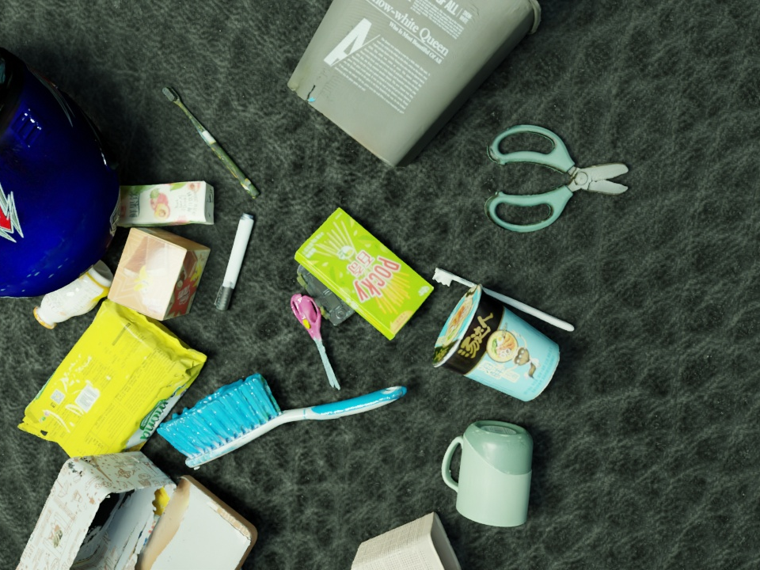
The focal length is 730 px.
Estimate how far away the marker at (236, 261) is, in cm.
94.0
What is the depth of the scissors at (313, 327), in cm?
91.0
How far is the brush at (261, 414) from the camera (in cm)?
91.9
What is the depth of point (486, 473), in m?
0.838
